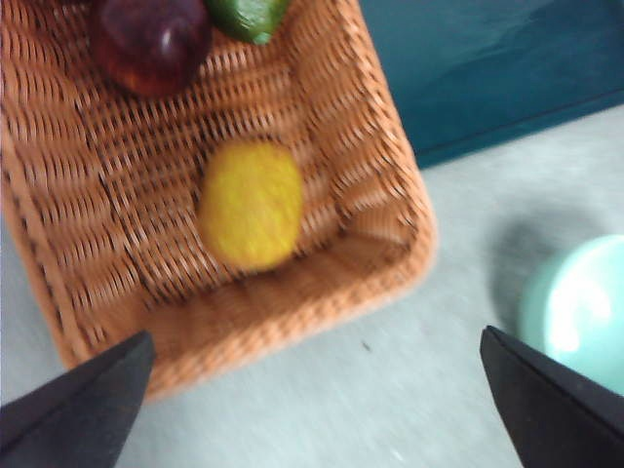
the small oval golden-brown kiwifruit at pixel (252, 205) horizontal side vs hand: left
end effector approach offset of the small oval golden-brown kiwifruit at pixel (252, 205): 12 cm
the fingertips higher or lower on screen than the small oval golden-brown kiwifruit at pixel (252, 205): lower
